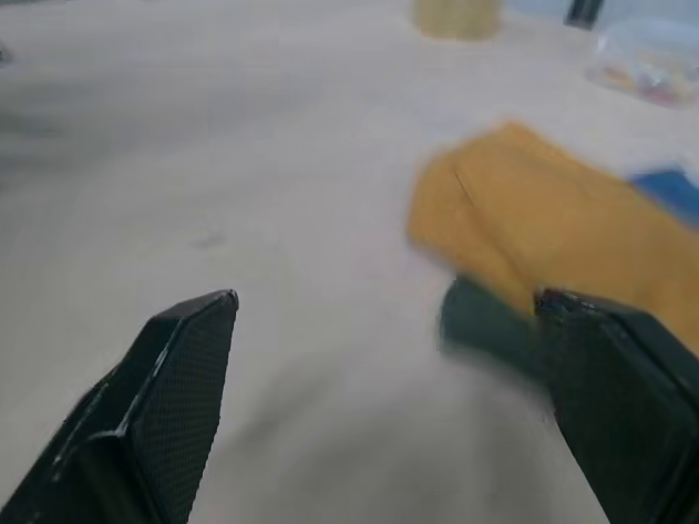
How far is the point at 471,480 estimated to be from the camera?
0.409ft

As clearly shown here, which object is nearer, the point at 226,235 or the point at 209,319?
the point at 209,319

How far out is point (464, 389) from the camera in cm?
16.0

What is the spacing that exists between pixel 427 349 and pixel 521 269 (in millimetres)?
54

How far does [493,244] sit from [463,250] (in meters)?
0.01

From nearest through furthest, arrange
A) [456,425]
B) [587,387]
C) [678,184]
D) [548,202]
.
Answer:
[587,387] < [456,425] < [548,202] < [678,184]

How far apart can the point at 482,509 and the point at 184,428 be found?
87mm

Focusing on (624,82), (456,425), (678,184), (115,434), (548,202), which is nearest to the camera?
(115,434)

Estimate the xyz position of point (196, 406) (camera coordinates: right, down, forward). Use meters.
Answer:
(-0.027, 0.025, 0.075)

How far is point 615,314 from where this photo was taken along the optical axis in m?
0.07

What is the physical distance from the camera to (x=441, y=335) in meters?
0.18

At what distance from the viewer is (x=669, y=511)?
60 mm

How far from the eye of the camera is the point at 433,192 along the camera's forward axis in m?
0.22

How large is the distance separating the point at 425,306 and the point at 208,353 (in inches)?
5.05

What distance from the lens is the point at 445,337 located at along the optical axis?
0.585ft

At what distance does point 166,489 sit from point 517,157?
0.676ft

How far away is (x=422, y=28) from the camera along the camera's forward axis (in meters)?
0.53

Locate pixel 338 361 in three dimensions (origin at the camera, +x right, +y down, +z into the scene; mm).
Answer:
(-4, 38, 166)

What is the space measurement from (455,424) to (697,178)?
270 millimetres

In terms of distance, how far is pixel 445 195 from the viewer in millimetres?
212

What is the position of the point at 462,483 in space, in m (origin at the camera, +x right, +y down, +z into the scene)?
(0.032, 0.063, 0.124)

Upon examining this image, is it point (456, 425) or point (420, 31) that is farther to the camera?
point (420, 31)

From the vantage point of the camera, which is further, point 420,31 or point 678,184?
point 420,31
